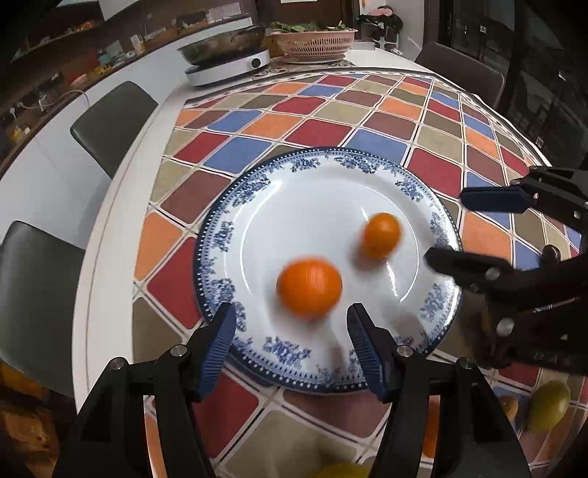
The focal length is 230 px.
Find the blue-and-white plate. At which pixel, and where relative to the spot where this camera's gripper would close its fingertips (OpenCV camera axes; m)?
[217, 254], offset (-0.059, -0.031, 0.042)

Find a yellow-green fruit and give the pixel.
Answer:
[549, 405]

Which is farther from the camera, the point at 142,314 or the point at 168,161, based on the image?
the point at 168,161

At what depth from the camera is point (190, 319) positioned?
0.519 feet

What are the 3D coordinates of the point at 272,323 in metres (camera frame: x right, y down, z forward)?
(-0.012, 0.049, 0.144)

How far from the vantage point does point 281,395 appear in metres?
0.125

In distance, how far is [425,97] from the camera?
12.35 inches

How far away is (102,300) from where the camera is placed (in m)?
0.176

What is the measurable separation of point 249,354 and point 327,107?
1.124ft

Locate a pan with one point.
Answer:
(225,46)

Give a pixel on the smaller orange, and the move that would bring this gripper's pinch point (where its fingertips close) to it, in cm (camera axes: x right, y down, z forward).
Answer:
(381, 235), offset (6.1, -4.4, 1.4)

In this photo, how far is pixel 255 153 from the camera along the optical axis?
9.90 inches

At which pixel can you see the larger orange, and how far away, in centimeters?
[309, 288], 12.6 centimeters

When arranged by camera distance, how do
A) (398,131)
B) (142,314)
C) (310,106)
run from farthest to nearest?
(310,106)
(398,131)
(142,314)

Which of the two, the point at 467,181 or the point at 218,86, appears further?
the point at 218,86

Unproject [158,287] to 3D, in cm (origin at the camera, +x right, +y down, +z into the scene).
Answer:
(-11.9, 3.4, 17.6)

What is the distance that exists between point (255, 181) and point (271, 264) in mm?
88

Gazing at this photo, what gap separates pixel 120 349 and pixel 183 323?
79 mm

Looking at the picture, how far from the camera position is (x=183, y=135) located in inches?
12.47

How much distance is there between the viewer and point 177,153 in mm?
286

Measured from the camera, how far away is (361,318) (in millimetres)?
99

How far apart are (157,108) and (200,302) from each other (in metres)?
0.625
